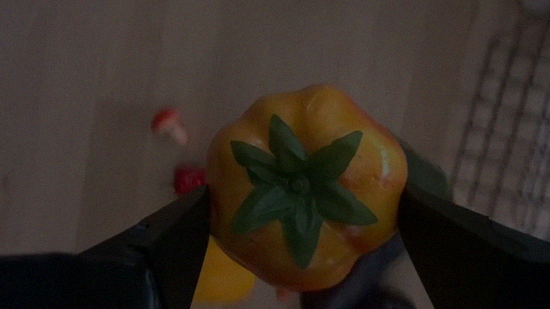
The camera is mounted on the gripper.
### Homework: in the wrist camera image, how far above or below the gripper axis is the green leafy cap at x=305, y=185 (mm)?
Up: 14 mm.

